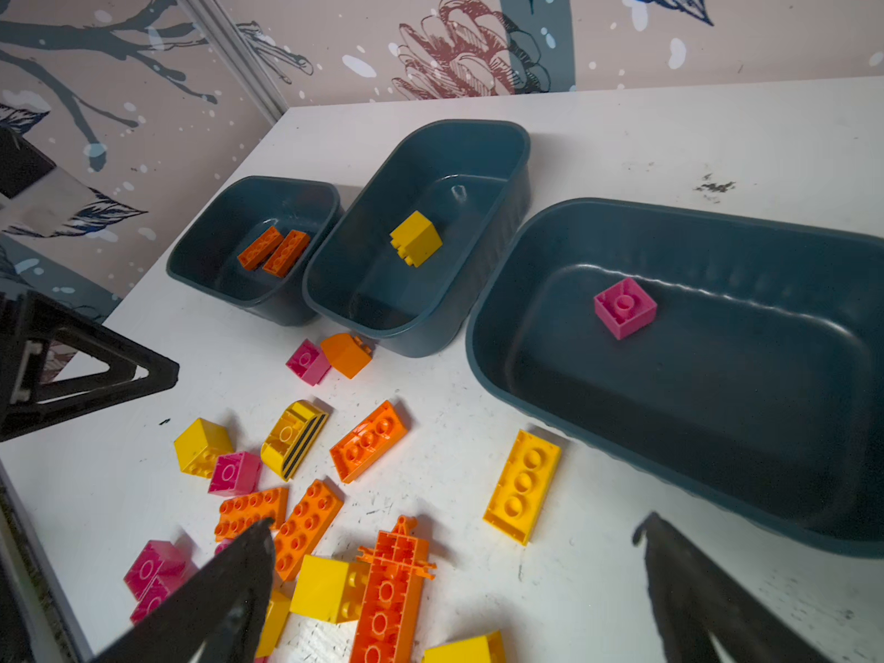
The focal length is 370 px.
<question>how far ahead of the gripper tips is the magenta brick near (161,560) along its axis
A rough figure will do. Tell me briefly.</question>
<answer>Roughly 14cm ahead of the tips.</answer>
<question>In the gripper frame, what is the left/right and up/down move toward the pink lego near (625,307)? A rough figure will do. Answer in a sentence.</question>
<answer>Move 13cm to the right and 3cm down.</answer>
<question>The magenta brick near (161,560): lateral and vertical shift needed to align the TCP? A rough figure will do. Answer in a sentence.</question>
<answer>Correction is 25cm to the left and 22cm down.</answer>
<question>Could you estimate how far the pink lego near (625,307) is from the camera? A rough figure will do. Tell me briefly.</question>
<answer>Around 29cm.</answer>
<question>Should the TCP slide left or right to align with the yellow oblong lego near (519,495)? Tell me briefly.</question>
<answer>Right.</answer>
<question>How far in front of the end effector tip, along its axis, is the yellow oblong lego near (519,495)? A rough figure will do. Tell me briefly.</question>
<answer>Something like 12cm.</answer>
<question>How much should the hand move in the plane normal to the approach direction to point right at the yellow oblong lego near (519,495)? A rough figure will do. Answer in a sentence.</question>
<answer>It's 4cm to the right and 13cm down.</answer>
